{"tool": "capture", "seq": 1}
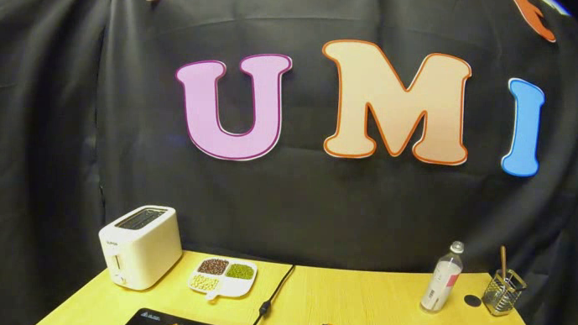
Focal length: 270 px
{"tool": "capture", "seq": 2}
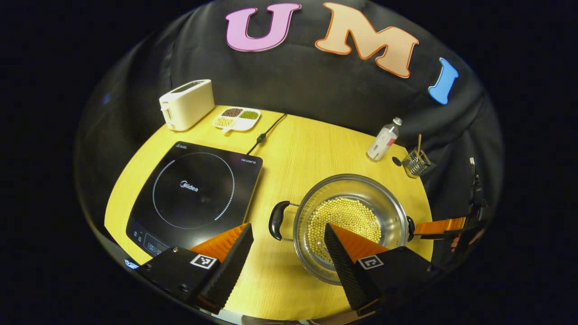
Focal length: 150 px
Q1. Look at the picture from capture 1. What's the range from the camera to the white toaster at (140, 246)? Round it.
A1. The image puts the white toaster at (140, 246) at a depth of 0.49 m.

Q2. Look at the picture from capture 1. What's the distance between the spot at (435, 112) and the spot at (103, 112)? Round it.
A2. Straight-line distance, the spot at (435, 112) to the spot at (103, 112): 0.94 m.

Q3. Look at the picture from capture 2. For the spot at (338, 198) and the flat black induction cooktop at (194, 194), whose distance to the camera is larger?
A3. Given the spot at (338, 198) and the flat black induction cooktop at (194, 194), the farther one from the lens is the spot at (338, 198).

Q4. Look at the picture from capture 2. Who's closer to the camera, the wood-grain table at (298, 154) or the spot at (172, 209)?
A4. The wood-grain table at (298, 154) and the spot at (172, 209) differ in depth, and the closer of them is the spot at (172, 209).

